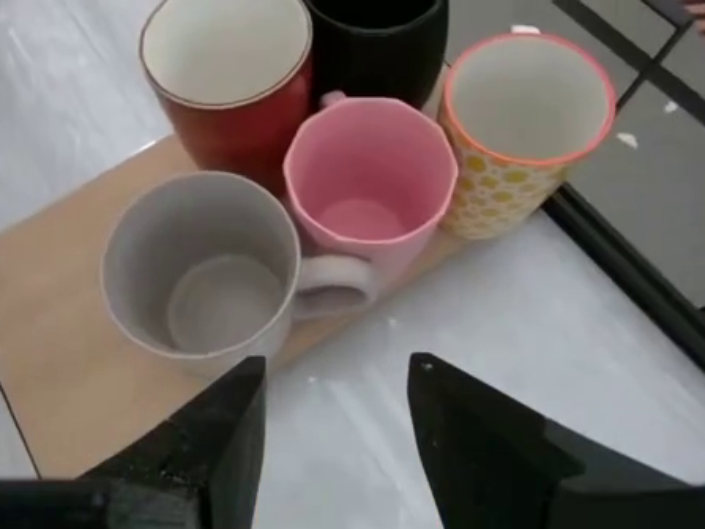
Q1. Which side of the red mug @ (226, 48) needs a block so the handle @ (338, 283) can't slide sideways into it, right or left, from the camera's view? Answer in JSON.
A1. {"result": "right"}

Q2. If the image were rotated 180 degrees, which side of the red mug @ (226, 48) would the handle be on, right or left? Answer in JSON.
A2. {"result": "left"}

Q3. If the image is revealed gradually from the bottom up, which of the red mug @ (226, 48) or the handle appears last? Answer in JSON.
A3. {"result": "the red mug"}

